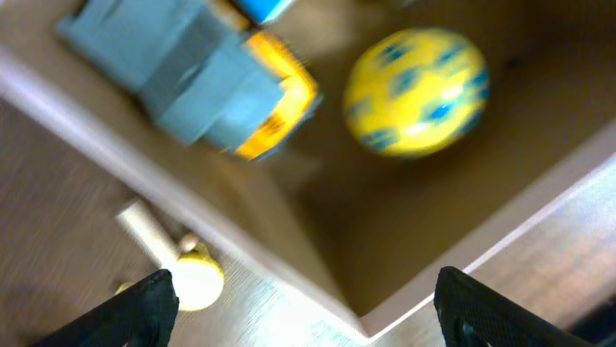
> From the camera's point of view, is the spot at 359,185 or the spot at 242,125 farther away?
the spot at 359,185
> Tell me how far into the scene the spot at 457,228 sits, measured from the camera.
roughly 14.5 centimetres
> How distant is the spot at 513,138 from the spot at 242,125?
roughly 13.6 centimetres
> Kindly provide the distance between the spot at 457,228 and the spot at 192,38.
roughly 14.1 centimetres
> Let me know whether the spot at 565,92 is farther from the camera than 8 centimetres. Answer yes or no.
yes
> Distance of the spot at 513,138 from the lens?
roughly 15.9 centimetres
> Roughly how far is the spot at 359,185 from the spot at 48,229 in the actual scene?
roughly 22.8 centimetres
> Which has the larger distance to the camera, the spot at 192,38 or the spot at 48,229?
the spot at 48,229
